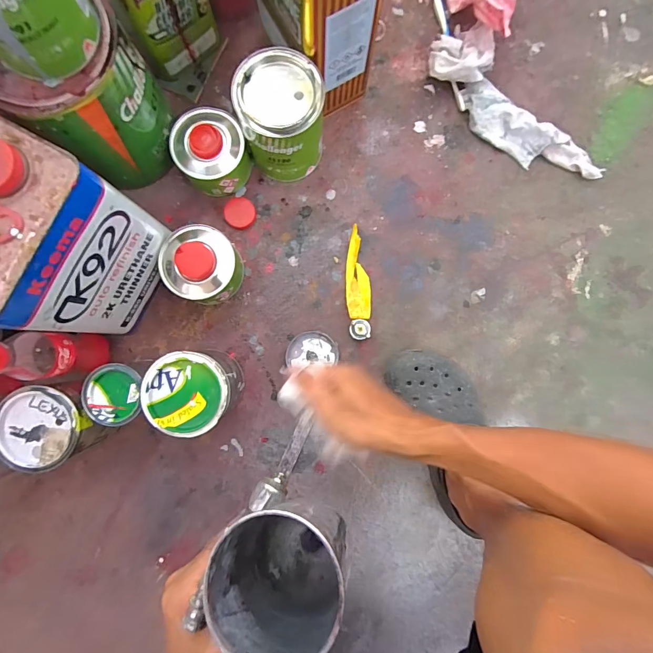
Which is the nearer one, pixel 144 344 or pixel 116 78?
pixel 116 78

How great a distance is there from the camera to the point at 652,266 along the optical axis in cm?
59.0

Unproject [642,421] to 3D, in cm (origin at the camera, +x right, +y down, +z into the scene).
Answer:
(47.4, 14.3, 57.2)

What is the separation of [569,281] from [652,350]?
0.541ft

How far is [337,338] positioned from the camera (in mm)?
570

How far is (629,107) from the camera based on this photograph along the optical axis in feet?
2.00

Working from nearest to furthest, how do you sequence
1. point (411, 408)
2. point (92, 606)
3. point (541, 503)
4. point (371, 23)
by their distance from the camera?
point (541, 503), point (411, 408), point (371, 23), point (92, 606)

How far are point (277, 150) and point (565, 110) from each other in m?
0.47

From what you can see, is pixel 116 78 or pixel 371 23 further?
pixel 371 23

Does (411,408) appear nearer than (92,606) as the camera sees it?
Yes

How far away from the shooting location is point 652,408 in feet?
1.89

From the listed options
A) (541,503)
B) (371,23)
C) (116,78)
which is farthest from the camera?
(371,23)

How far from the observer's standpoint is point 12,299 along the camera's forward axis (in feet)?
1.09

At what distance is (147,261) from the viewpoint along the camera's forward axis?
502mm

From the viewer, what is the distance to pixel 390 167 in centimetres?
59.5

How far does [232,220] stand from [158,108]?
0.17 metres

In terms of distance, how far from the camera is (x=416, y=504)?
56.4 centimetres

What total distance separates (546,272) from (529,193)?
5.02 inches

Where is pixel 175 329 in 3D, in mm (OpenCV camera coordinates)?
(-227, 4, 574)

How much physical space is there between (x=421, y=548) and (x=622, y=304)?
0.48 metres

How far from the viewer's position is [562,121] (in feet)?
2.00

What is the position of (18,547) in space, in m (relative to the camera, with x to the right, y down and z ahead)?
(-0.460, 0.331, 0.571)

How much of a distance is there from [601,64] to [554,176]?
0.21m
